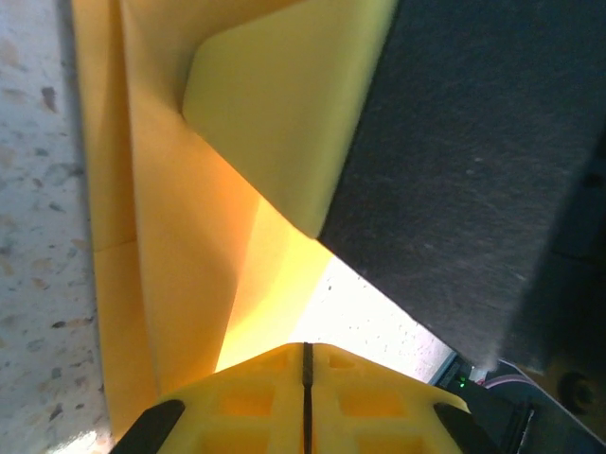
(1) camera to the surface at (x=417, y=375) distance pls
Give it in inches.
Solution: Maybe 11.8 inches.
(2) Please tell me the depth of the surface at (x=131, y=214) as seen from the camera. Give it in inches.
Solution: I'd say 2.9 inches.
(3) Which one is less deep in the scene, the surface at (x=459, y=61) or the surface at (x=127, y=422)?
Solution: It's the surface at (x=459, y=61).
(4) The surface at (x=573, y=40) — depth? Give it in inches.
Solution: The camera is 1.7 inches from the surface at (x=573, y=40).
